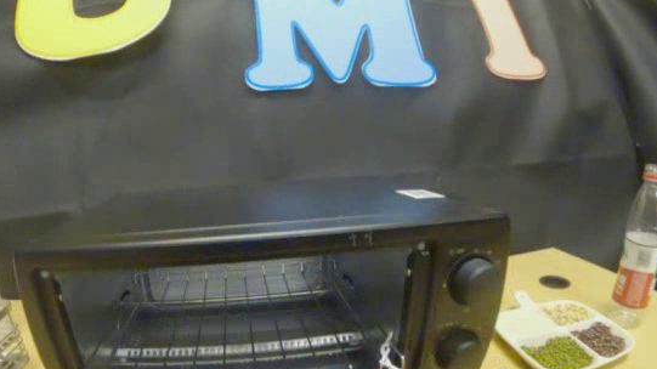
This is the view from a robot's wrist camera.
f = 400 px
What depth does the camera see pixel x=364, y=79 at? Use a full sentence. Looking through the camera, pixel x=364, y=79 is about 26.7 inches away.
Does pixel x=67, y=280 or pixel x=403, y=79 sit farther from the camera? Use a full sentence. Of pixel x=67, y=280 and pixel x=403, y=79, the one with the larger depth is pixel x=403, y=79.
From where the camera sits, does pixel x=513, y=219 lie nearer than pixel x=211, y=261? No
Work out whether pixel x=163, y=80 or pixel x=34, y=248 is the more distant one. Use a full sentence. Between pixel x=163, y=80 and pixel x=34, y=248, the more distant from the lens is pixel x=163, y=80.
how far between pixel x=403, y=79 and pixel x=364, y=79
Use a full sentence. The distance of pixel x=403, y=79 from pixel x=364, y=79 is about 3.1 inches.
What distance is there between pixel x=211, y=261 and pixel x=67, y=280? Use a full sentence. As the crow flies, pixel x=211, y=261 to pixel x=67, y=280 is 4.9 inches.
